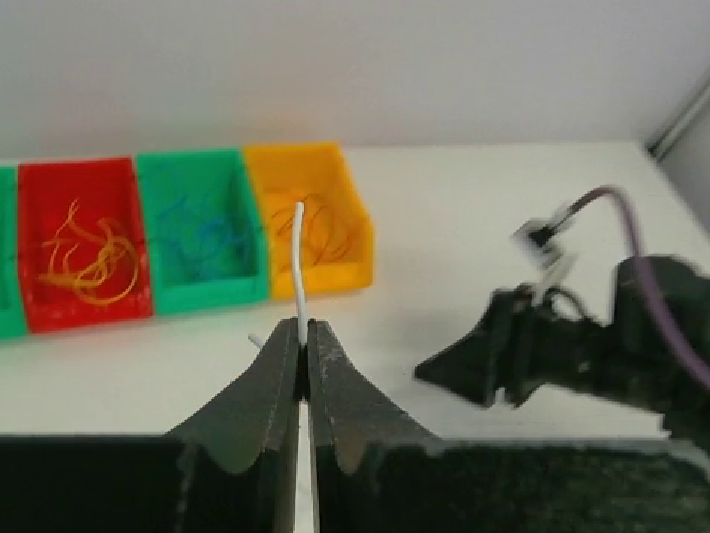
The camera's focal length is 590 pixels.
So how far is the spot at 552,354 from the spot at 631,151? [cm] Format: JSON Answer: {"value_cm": 64}
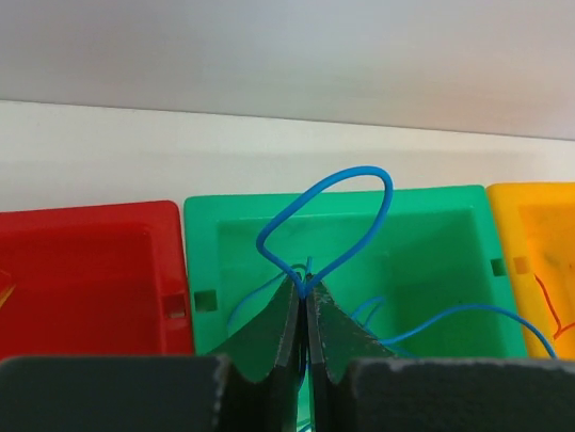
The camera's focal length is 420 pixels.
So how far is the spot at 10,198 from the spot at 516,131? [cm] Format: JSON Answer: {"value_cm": 30}
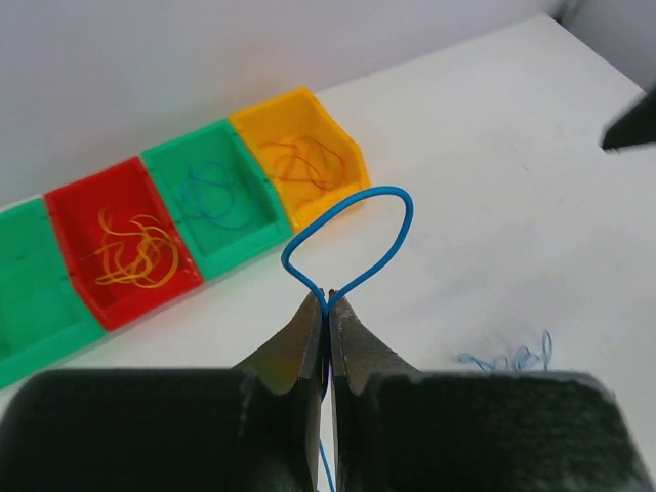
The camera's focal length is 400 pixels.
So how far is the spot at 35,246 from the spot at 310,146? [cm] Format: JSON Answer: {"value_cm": 38}
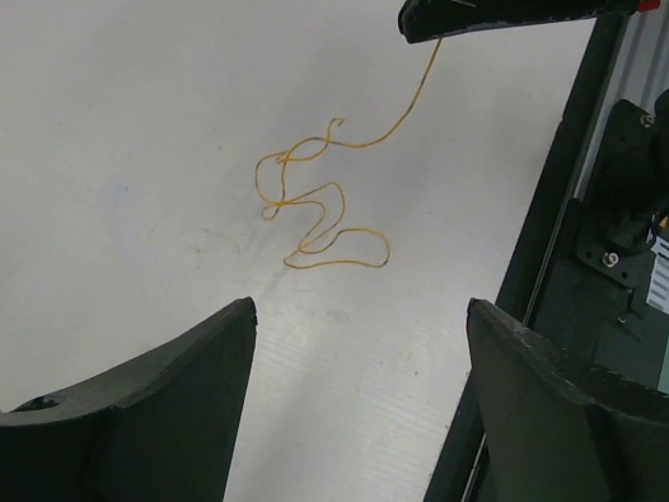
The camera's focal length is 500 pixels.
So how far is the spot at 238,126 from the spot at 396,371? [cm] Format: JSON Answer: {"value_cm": 23}
